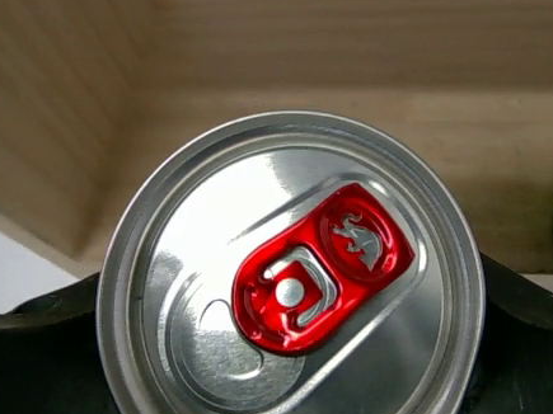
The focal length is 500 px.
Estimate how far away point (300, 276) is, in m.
0.087
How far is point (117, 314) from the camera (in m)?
0.074
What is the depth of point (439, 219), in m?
0.088
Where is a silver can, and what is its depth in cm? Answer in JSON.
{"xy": [290, 313], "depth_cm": 8.5}
